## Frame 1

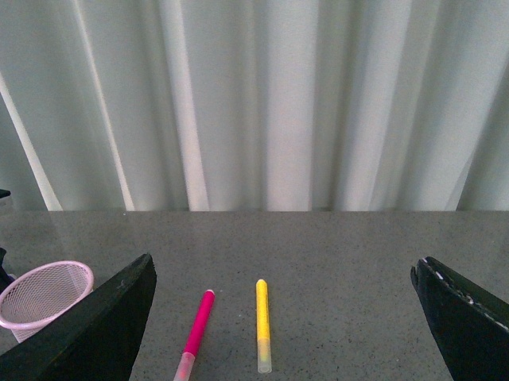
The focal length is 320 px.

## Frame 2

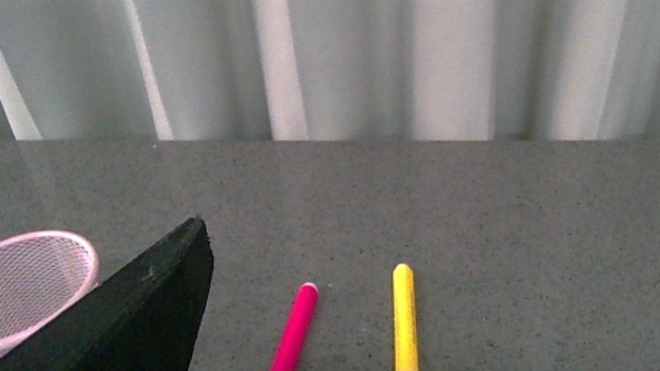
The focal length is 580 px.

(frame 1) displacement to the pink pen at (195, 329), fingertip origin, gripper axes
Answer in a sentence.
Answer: You'd move 3.2 inches left, 10.6 inches down and 7.0 inches forward.
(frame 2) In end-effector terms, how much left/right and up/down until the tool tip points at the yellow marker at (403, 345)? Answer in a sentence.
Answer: Adjust 0.0 inches left and 10.6 inches down.
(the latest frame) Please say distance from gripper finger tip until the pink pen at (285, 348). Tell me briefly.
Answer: 13.3 inches from the fingertips.
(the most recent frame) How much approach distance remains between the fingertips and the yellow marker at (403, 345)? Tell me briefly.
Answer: Roughly 7.3 inches ahead of the tips.
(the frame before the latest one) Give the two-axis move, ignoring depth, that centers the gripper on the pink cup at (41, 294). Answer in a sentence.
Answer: Jog 10.2 inches left and 8.6 inches down.
